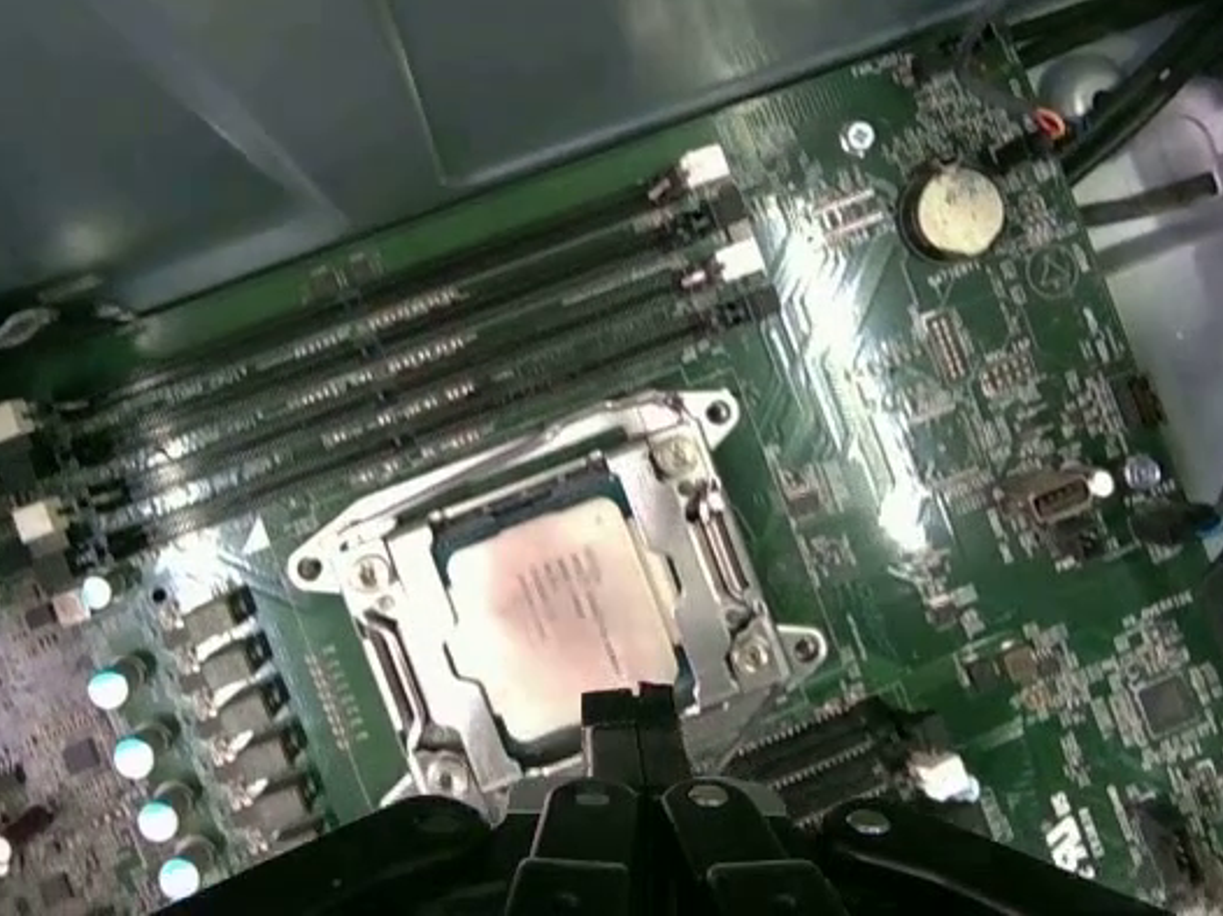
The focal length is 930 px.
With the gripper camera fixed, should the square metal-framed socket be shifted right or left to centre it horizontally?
right
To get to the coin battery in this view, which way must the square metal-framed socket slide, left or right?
right
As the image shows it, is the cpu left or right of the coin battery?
left
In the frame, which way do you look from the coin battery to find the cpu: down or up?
down
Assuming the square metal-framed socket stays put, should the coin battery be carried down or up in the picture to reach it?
down
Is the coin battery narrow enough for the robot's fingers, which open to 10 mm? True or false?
false
